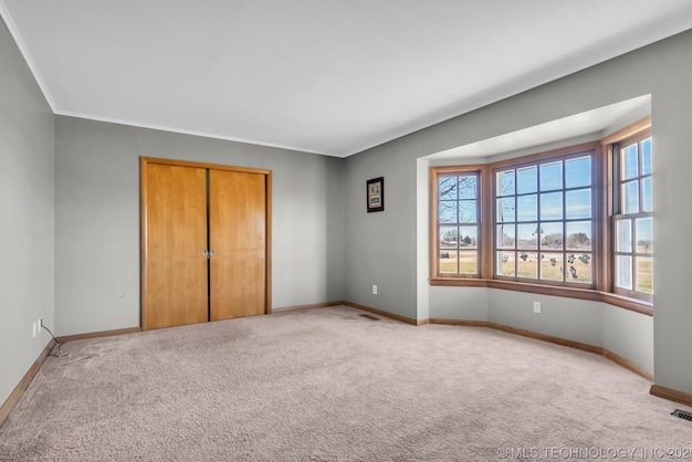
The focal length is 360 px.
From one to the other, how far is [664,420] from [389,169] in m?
3.70

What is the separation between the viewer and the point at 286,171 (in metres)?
5.36

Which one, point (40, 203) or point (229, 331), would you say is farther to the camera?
point (229, 331)

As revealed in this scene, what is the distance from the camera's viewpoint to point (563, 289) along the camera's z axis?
3623 millimetres

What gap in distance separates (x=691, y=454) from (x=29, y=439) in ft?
11.6

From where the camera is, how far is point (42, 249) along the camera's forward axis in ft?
10.7

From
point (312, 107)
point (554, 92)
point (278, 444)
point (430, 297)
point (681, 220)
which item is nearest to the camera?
point (278, 444)

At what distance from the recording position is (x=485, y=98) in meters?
3.47

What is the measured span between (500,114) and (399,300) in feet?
8.36

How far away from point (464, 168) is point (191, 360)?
3.73 metres

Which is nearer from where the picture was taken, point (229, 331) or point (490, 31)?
point (490, 31)

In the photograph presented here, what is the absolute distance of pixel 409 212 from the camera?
462cm

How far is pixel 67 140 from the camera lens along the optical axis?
386 cm

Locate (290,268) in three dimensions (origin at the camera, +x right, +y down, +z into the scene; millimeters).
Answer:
(-842, 561, 5376)

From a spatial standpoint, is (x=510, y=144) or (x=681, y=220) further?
(x=510, y=144)

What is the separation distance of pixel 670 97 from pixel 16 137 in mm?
4500

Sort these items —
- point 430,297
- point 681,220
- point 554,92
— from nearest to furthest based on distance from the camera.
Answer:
1. point 681,220
2. point 554,92
3. point 430,297

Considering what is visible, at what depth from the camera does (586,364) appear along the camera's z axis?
3061mm

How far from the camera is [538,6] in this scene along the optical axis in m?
2.09

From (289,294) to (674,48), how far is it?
4.78m

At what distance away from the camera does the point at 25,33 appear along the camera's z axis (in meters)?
2.35

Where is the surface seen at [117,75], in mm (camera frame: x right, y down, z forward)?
(-1904, -1296, 2966)

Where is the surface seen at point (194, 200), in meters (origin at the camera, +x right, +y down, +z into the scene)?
(-1.97, -0.39, 4.61)
